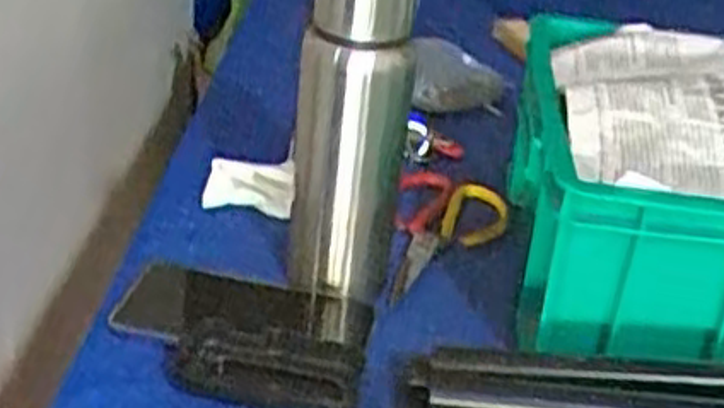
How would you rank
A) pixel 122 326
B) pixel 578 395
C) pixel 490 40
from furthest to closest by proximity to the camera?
pixel 490 40 → pixel 122 326 → pixel 578 395

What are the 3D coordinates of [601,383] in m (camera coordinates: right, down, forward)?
(0.137, 0.103, 0.575)

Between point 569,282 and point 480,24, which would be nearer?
point 569,282

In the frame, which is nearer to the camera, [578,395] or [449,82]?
[578,395]

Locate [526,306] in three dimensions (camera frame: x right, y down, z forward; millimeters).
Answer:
(109, 68, 665)

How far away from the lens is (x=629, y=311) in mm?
623

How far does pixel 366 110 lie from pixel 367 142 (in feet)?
0.08

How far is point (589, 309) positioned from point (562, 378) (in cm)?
6.4

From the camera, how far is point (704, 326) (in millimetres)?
623

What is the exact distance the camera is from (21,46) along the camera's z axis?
1223 mm

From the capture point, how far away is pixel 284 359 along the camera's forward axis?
0.61 metres

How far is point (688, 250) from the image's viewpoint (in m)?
0.58

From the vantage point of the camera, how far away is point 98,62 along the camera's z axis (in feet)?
4.40

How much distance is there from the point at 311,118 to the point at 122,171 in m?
0.77

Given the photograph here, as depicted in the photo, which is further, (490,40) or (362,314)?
(490,40)

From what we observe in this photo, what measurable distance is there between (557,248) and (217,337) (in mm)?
214

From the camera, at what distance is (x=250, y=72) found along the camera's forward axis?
45.62 inches

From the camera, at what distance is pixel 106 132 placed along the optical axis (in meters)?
1.34

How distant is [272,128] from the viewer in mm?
1144

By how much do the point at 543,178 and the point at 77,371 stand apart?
0.30 m

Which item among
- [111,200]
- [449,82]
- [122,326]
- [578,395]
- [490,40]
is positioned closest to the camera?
[578,395]

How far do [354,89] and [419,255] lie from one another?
0.510 ft

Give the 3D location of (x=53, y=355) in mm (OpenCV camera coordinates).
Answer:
(-381, 188, 1279)
